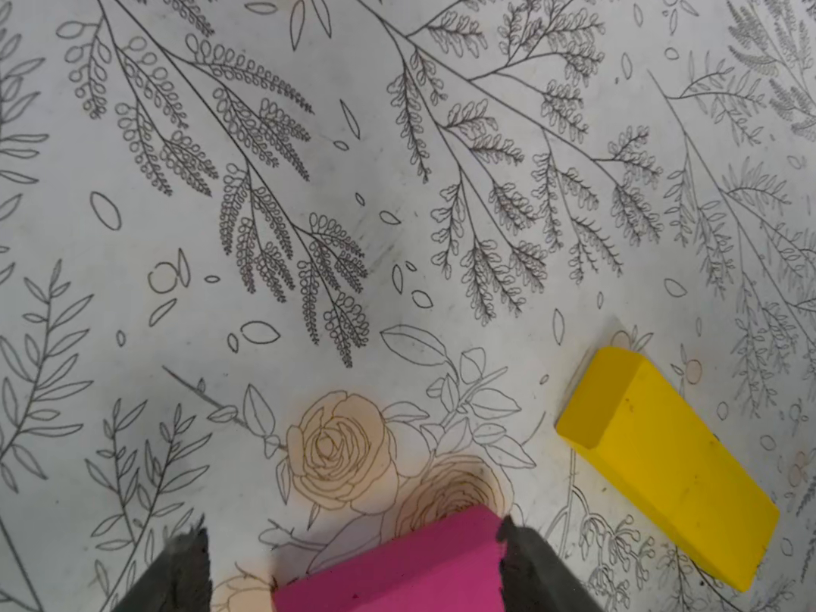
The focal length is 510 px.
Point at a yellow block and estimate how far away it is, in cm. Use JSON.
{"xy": [633, 427], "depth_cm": 14.1}
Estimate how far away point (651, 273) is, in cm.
16.2
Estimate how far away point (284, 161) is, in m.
0.114
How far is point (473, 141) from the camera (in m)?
0.133
